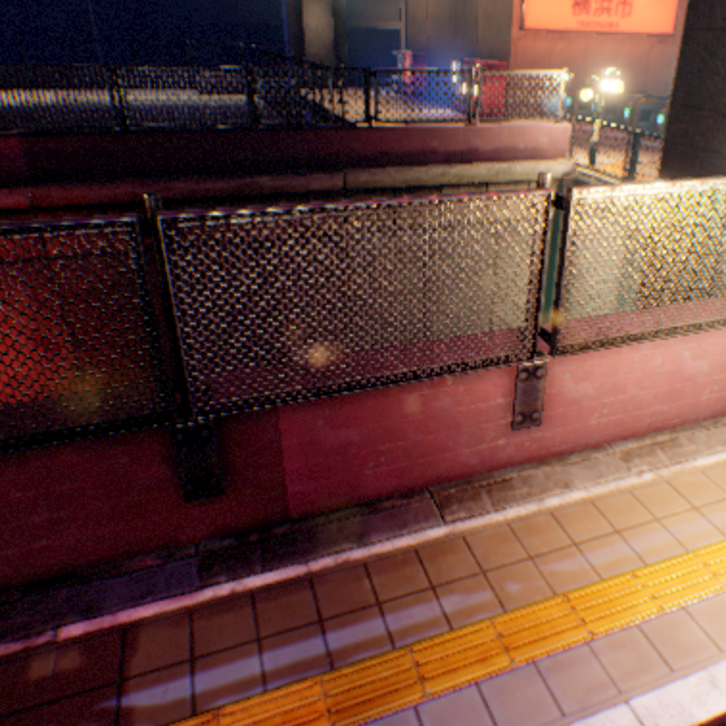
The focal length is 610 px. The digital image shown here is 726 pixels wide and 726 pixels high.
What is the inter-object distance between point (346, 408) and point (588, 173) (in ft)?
42.1

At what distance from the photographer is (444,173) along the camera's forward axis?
14283mm

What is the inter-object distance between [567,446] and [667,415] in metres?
0.99

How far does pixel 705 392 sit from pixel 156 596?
4451mm

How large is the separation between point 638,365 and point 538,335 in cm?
105

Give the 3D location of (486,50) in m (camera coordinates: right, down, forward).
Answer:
(4.96, -12.29, 23.11)

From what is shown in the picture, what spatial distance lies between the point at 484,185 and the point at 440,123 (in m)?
1.85

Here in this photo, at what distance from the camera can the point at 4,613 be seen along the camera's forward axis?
3946mm

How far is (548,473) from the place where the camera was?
467 centimetres

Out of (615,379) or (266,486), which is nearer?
(266,486)

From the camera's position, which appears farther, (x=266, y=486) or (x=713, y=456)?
(x=713, y=456)

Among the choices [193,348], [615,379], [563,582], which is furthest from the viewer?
[615,379]

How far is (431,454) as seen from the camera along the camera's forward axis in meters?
4.49

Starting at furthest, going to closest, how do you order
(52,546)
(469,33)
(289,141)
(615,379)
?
(469,33)
(289,141)
(615,379)
(52,546)

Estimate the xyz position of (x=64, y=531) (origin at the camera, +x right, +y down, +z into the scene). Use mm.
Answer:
(-1719, 983, 4023)

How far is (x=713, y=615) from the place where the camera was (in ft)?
11.4

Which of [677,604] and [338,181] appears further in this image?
[338,181]

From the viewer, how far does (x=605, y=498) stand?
443 centimetres

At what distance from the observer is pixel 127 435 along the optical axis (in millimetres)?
3829

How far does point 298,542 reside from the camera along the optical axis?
13.9 ft

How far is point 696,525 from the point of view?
4.12 metres

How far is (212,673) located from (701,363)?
13.7ft

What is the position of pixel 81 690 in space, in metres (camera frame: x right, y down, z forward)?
(-1.40, 1.67, 3.51)
